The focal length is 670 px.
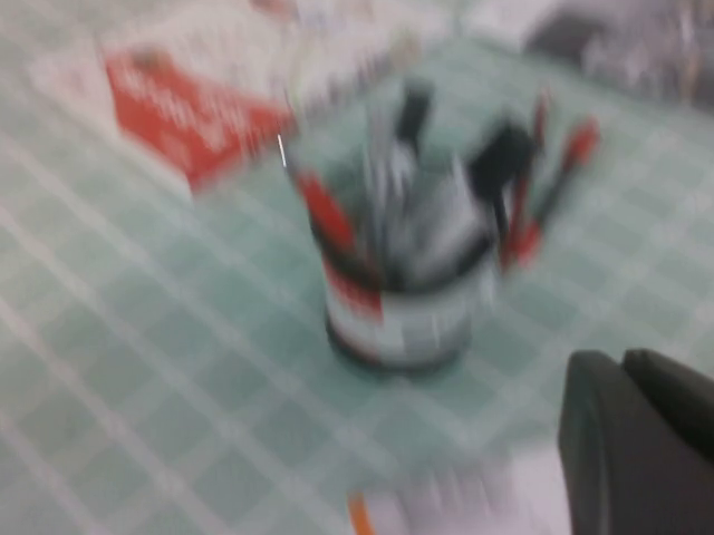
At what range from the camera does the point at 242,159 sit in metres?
0.491

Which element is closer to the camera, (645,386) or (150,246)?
(645,386)

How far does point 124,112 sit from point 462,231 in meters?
0.328

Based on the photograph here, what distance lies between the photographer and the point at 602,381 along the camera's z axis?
9.9 centimetres

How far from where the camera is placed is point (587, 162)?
49.1 centimetres

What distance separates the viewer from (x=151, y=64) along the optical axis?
558mm

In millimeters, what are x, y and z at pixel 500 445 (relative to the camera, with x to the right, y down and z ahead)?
(79, 89, 352)

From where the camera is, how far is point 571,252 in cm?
43.9

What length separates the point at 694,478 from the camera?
7.3 centimetres

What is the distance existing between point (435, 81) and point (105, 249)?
293 mm

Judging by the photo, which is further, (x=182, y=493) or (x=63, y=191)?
(x=63, y=191)

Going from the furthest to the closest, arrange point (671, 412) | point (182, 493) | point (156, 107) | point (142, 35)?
1. point (142, 35)
2. point (156, 107)
3. point (182, 493)
4. point (671, 412)

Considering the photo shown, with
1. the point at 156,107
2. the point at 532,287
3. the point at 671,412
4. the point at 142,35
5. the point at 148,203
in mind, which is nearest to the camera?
the point at 671,412

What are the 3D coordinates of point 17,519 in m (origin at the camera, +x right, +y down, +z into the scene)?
(-0.162, 0.120, 0.333)

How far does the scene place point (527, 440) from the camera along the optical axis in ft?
1.162

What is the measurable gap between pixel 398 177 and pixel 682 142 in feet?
0.993

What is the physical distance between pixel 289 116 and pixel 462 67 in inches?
6.22

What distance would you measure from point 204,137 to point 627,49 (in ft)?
1.163

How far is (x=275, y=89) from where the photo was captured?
1.748 ft

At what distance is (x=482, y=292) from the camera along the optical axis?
12.84 inches

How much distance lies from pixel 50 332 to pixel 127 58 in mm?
271

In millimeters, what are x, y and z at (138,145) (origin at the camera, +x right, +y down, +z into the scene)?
(-154, -96, 499)

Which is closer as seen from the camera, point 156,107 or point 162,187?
point 162,187
